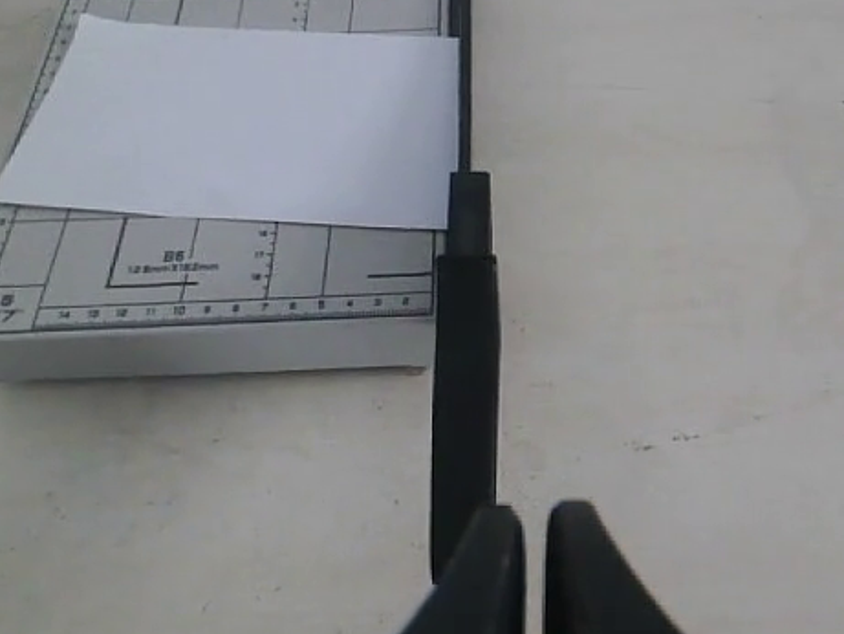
If one sentence says the grey gridded cutter board located at 72,292 is not left of centre and another says the grey gridded cutter board located at 72,292 is not right of centre, which sentence is wrong, the second or the first?
[a] the second
[b] the first
Answer: b
After a vertical flip of this frame, where would the grey gridded cutter board located at 72,292 appear: left or right?
[a] right
[b] left
Answer: b
